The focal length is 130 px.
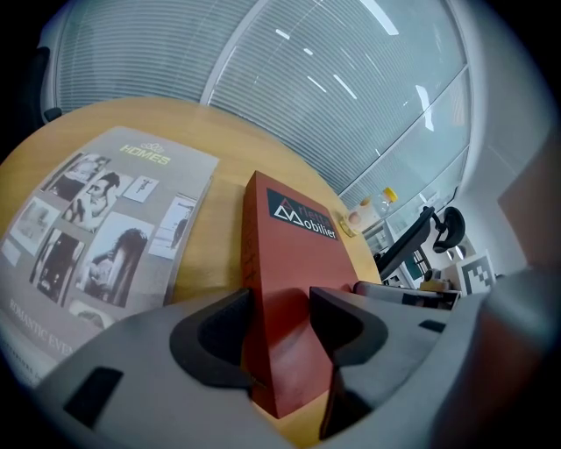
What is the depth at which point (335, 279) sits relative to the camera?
0.131m

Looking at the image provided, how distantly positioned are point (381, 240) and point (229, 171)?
3.026 meters

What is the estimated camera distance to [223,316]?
58 millimetres

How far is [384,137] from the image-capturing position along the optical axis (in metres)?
0.657

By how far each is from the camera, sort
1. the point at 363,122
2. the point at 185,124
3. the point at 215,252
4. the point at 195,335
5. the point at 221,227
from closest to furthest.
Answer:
1. the point at 195,335
2. the point at 215,252
3. the point at 221,227
4. the point at 185,124
5. the point at 363,122

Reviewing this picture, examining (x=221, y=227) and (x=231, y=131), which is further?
(x=231, y=131)

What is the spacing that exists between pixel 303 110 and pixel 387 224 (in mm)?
1310

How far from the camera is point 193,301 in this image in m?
0.060

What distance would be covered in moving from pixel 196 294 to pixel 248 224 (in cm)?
8.0

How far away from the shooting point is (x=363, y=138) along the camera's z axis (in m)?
0.668

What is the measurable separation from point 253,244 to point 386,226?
1.550 metres

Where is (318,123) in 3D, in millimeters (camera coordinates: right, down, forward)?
(204, -540, 591)

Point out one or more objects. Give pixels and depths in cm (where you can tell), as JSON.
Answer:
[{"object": "grey book", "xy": [104, 229]}, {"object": "red book", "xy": [294, 253], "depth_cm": 12.0}]

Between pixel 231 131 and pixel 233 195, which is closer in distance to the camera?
pixel 233 195

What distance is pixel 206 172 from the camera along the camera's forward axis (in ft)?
0.433

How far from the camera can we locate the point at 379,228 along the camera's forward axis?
1442 mm

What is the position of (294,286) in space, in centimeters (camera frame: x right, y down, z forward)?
(1.2, 5.2, 10.5)

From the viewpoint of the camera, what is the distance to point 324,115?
0.557 metres
